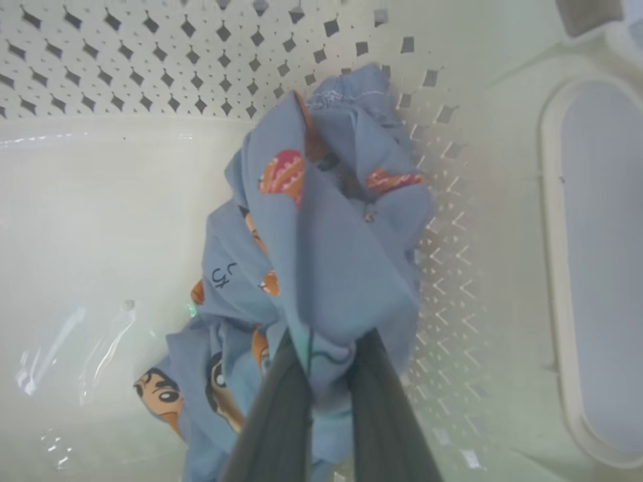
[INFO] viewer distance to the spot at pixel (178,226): 203 mm
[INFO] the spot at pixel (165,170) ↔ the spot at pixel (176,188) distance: 12 mm
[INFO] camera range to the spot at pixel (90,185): 190 mm
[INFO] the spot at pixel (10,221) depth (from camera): 181 mm
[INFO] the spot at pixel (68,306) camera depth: 189 mm
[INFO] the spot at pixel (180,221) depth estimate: 203 mm
